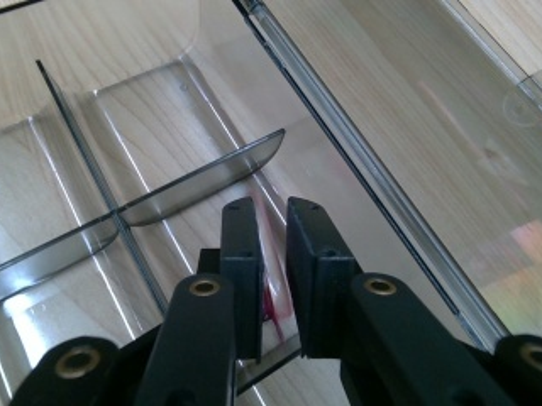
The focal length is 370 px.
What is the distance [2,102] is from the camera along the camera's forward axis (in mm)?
121

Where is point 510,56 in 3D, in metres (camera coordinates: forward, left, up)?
(0.189, -0.117, 0.072)

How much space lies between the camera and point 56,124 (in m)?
0.134

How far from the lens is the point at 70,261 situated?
0.115 m

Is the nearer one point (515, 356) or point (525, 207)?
point (515, 356)

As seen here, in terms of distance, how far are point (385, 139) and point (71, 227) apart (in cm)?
12.9

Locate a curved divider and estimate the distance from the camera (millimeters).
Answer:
(204, 178), 118 millimeters

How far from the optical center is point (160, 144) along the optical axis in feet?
0.456

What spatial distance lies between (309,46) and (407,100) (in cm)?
5.0

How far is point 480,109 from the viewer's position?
17.5 cm

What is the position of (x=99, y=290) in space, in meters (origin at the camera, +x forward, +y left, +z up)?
(0.118, 0.057, -0.029)

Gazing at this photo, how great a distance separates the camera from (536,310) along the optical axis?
0.480 feet

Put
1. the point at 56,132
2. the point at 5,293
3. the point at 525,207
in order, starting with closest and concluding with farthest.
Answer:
the point at 5,293, the point at 56,132, the point at 525,207

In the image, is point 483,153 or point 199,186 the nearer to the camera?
point 199,186

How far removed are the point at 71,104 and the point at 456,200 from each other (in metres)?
0.158

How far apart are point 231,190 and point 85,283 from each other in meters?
0.060

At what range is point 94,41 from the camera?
0.420 ft

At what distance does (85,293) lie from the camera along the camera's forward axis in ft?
0.385
